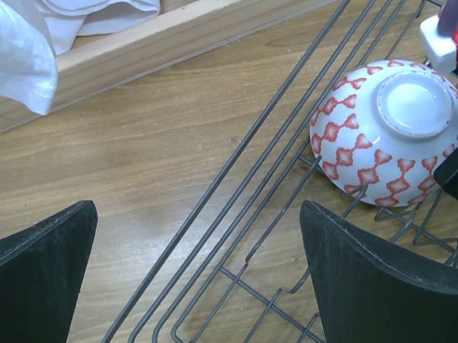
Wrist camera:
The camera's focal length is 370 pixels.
Distance from the jaw tips to the patterned bowl at pixel (x=393, y=118) along the approach axis?
=> roughly 93 millimetres
Which direction and how far sideways to align the fingertips with the dish rack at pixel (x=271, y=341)?
=> right by 51 millimetres
Left or right: where is the patterned bowl at pixel (x=393, y=118) relative to the jaws?
=> right
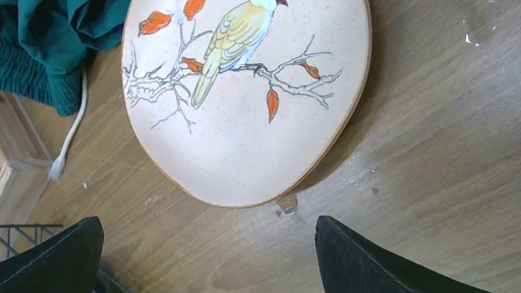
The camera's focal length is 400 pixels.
Distance from the jaw tips to the bird painting at pixel (x=239, y=33) along the approach axis?
=> roughly 173 millimetres
Which direction and how far sideways to align the fingertips with the bird painting at pixel (x=239, y=33)?
=> right by 19 millimetres
